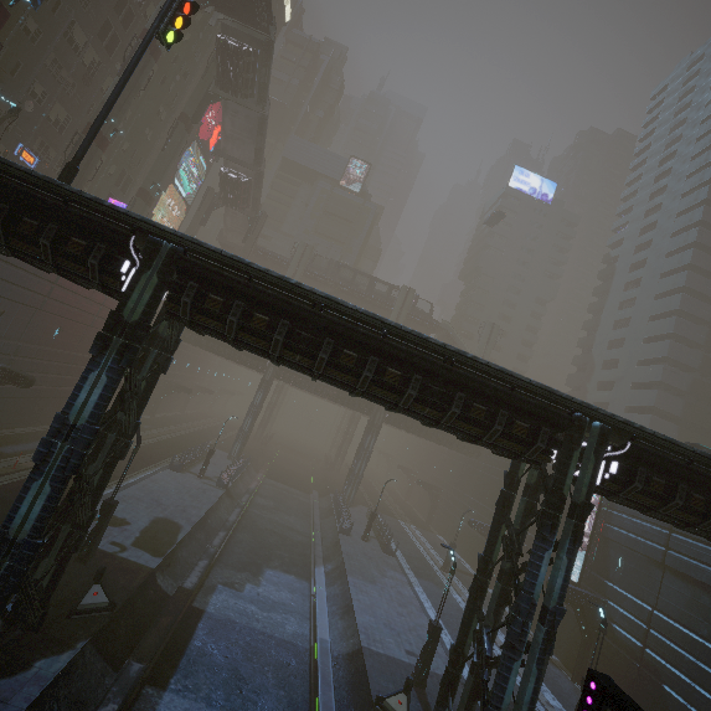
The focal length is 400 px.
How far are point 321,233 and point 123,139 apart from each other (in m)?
36.5

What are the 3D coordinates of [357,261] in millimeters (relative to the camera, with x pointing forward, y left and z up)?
(76355, -494, 18428)

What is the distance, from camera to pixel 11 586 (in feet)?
32.6

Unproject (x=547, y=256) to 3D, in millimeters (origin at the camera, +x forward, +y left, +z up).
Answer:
(78611, -38520, 20015)

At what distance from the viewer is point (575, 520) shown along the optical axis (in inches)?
462

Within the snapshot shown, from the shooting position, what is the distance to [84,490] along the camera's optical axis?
1154 centimetres

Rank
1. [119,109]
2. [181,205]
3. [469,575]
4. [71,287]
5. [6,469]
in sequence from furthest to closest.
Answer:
1. [181,205]
2. [469,575]
3. [119,109]
4. [71,287]
5. [6,469]

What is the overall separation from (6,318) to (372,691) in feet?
89.3

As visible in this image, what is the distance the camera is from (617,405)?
49.3 metres

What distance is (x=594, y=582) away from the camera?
84.1ft

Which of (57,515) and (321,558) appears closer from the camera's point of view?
(57,515)

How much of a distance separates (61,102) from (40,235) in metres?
33.8

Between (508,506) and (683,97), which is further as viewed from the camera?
(683,97)

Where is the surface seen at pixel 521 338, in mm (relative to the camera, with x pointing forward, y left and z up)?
(76143, -31995, 3488)

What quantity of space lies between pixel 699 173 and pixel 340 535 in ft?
204

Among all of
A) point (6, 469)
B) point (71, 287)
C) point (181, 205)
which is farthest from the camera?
point (181, 205)

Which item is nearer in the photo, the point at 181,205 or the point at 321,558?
the point at 321,558

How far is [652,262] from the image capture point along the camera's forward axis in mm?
52587

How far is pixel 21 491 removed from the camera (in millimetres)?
10233

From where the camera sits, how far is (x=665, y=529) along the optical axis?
22.7m

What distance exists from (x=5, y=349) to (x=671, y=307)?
62907 millimetres

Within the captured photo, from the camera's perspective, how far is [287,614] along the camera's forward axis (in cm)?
2091

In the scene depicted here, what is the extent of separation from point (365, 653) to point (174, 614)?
8454mm
